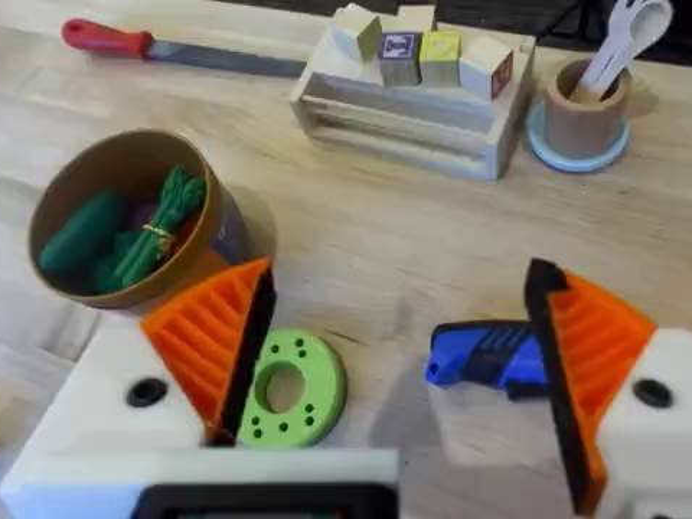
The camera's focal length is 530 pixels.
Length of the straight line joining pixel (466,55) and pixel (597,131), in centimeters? I get 11.4 cm.
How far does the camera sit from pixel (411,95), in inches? 16.9 in or so.
